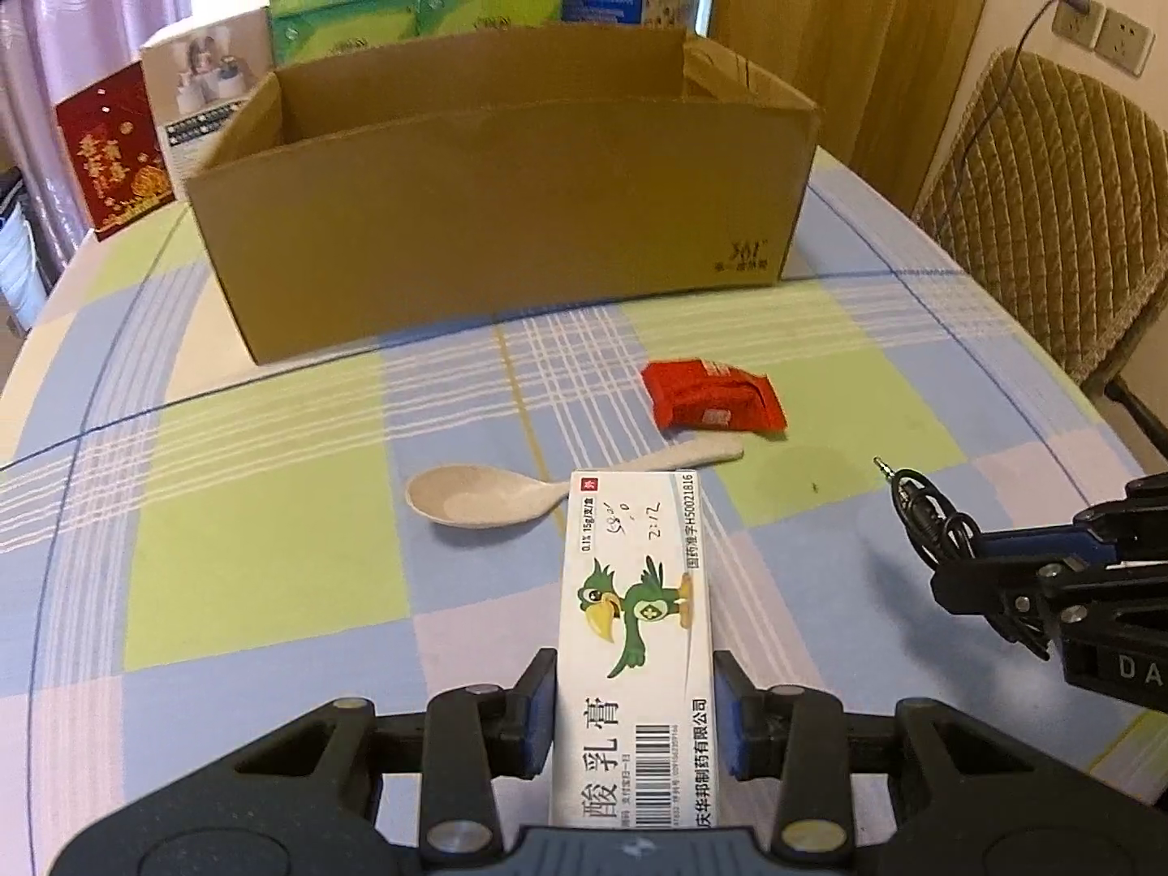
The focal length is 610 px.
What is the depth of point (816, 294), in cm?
37.8
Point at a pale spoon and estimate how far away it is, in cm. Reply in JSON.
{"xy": [457, 496], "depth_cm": 24.9}
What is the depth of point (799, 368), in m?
0.331
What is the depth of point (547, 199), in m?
0.277
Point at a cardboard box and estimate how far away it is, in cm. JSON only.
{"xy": [426, 181], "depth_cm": 24.5}
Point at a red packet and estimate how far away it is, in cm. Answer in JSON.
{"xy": [696, 394], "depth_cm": 28.5}
